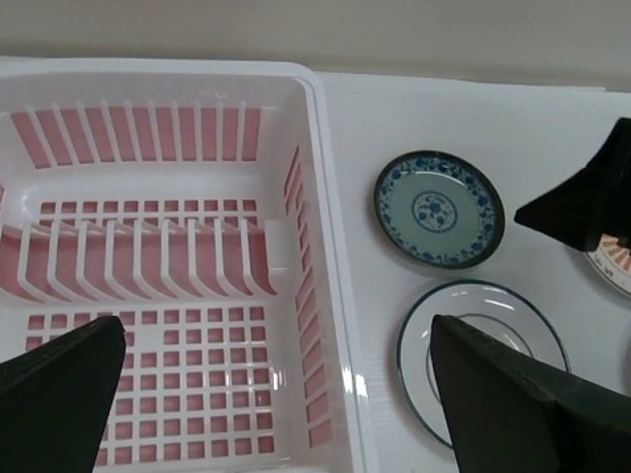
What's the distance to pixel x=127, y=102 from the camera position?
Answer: 44.6 centimeters
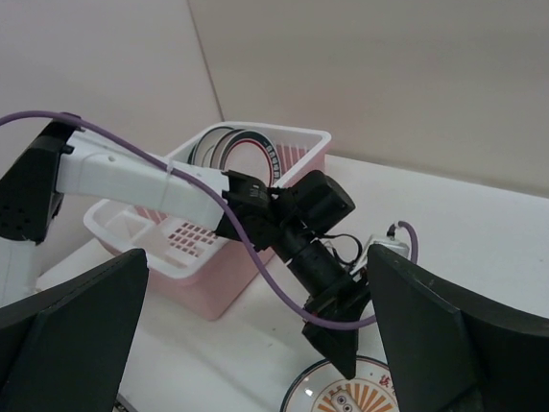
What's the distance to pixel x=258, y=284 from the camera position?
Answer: 67.0 centimeters
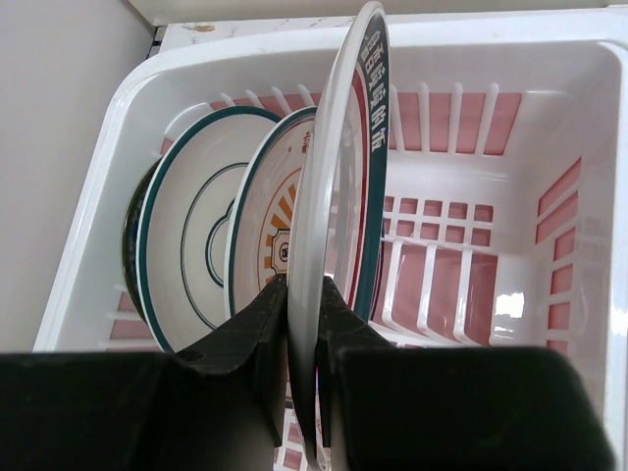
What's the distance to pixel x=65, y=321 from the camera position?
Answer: 23.3 centimeters
